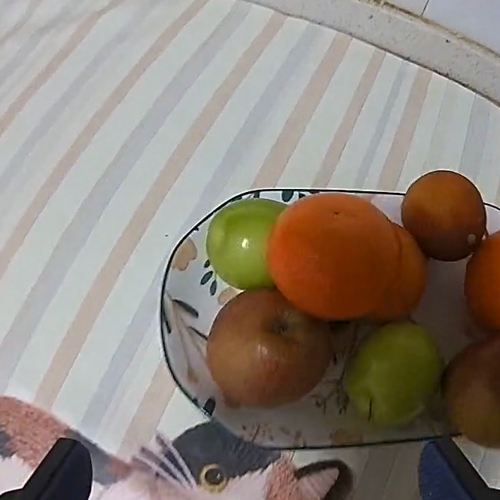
Which side should I shove the bigger orange at pixel (330, 249) from, right or left, so it slides out of the frame across the closer side edge?
(A) left (B) right

A

Packing a shelf left to right in the order shown in the photo, does the smaller orange at pixel (410, 283) go in before or after the bigger orange at pixel (330, 249)?
(A) after (B) before

A

Counting pixel columns from the left edge, does the smaller orange at pixel (410, 283) come after the middle column?
(A) yes (B) no

A

